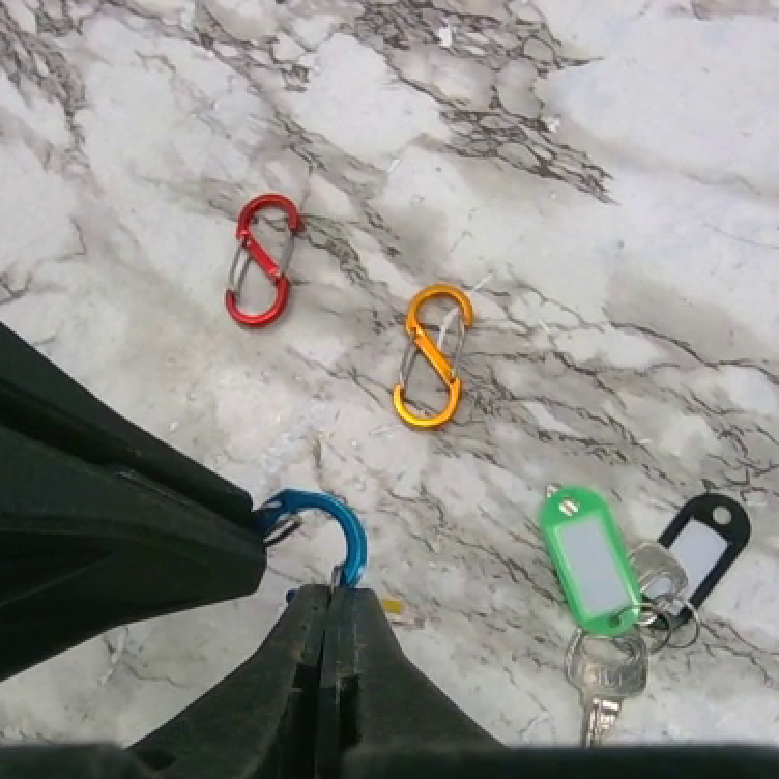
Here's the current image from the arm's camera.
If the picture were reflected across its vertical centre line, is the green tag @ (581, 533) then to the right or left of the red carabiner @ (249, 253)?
left
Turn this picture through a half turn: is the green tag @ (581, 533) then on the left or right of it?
left
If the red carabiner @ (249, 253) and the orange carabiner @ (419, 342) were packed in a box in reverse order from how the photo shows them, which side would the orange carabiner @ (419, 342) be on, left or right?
left
